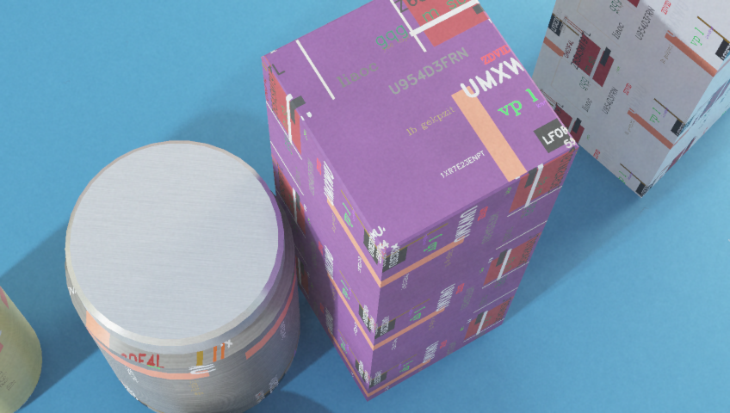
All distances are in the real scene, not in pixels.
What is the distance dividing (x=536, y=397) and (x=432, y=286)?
0.141m

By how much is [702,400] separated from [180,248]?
0.808 ft

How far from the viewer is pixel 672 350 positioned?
1.939 feet

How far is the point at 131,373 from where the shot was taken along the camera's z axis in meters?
0.510

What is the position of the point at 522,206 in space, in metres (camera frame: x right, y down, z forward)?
(0.050, 0.000, 0.433)

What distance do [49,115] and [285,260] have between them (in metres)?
0.186

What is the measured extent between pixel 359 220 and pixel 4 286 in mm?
249

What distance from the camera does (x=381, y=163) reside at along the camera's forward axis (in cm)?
40.4

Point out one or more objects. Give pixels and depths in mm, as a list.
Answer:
- box [411,178]: 402 mm

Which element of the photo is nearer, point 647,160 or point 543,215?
point 543,215

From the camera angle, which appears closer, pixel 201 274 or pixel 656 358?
pixel 201 274

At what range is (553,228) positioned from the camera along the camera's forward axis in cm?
61.0

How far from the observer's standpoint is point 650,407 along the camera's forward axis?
58.2cm

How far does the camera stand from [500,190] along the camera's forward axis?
403 millimetres

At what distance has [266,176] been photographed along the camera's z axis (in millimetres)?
615

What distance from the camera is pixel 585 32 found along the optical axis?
0.546 metres

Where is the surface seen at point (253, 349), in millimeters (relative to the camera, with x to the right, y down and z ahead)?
(-41, 53, 496)

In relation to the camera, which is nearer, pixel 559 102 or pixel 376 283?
pixel 376 283
